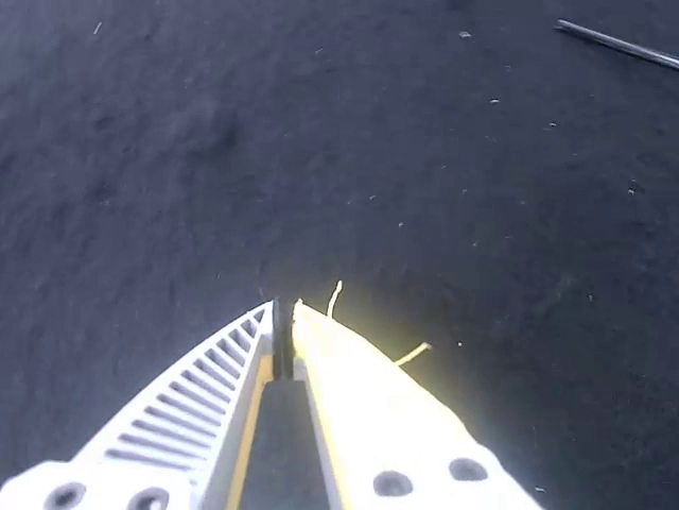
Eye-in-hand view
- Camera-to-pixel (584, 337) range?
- 19.7 cm
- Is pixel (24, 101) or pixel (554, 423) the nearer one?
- Pixel (554, 423)
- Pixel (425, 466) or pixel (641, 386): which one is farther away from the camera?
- Pixel (641, 386)
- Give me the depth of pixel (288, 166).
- 22.3 cm
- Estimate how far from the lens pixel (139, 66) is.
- 24.4 cm
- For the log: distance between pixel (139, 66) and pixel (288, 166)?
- 9.5 cm
